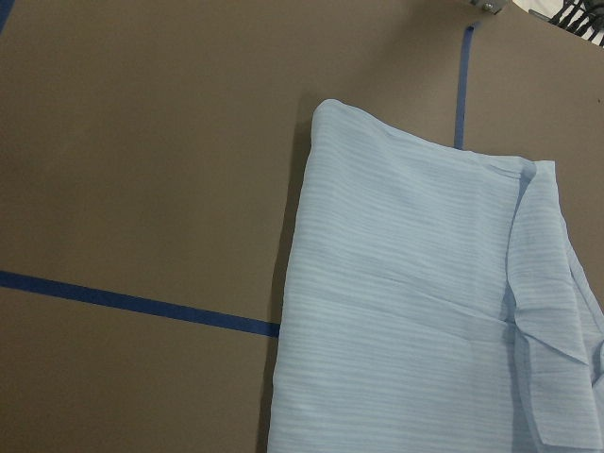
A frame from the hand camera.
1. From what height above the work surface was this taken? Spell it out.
thirty-three centimetres
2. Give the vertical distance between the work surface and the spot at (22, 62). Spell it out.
zero centimetres
